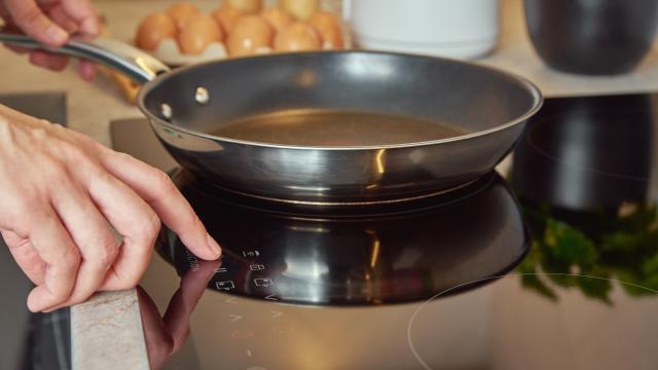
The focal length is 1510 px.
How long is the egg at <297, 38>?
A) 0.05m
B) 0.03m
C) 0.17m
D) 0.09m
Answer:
A) 0.05m
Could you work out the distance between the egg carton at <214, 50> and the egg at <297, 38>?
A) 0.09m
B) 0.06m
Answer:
A) 0.09m
